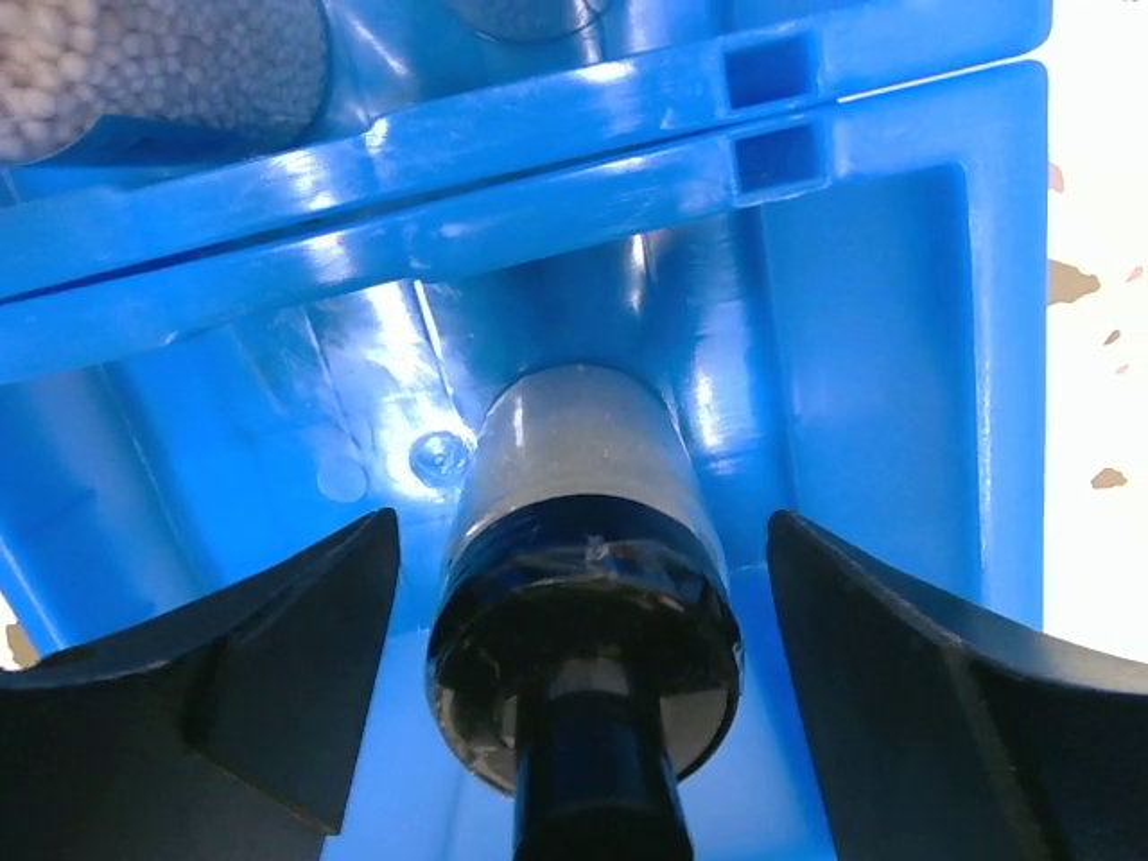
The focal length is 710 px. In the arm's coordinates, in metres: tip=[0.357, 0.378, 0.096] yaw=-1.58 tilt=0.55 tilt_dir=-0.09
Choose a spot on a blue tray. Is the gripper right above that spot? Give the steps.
Blue tray: pixel (449, 108)
Going straight down, the gripper lands at: (581, 526)
Offset right in the picture ≈ -0.019 m
Offset up in the picture ≈ 0.077 m
Picture right, in the arm's axes = (cos(yaw), sin(yaw)) = (cos(-1.58), sin(-1.58)) = (-0.009, -1.000)
Picture up, in the arm's axes = (-sin(yaw), cos(yaw)) = (1.000, -0.009)
Move = offset right × picture right + offset up × picture up = -0.019 × (-0.009, -1.000) + 0.077 × (1.000, -0.009) = (0.077, 0.018) m
Goal = tip + move = (0.357, 0.378) + (0.077, 0.018) = (0.434, 0.396) m
Distance to move = √(0.077² + 0.018²) = 0.079 m
Lined up (within 0.02 m)? 0.079 ≥ 0.02, so no
